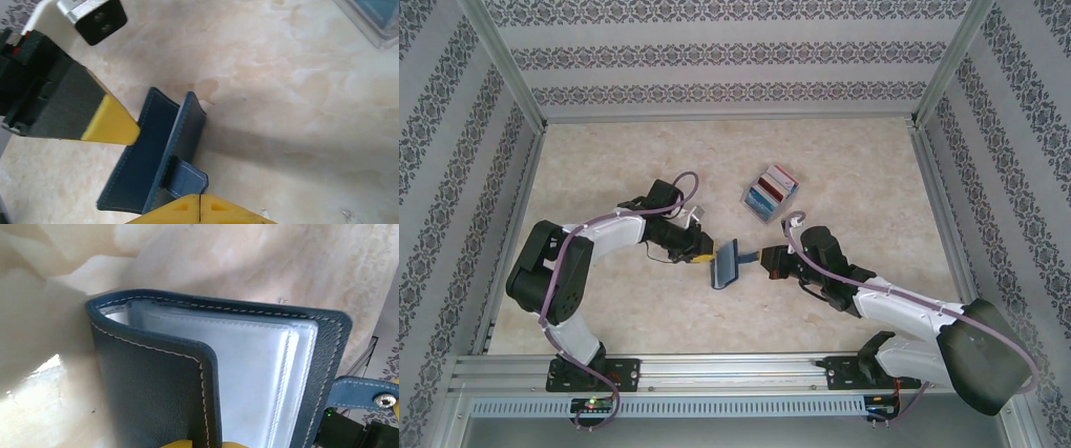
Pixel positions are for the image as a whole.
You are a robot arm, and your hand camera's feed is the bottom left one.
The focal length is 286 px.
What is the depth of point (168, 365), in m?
0.082
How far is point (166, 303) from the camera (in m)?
0.107
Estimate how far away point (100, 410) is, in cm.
12.4
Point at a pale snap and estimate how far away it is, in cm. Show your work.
Position in the image: (386, 401)
Edge pixels: (374, 400), (396, 400)
Size in pixels = 396 - 374 = 22 px
Physical size ~ 1.1 cm
Depth = focal length * physical size / size in pixels = 286 * 1.1 / 22 = 14.3 cm
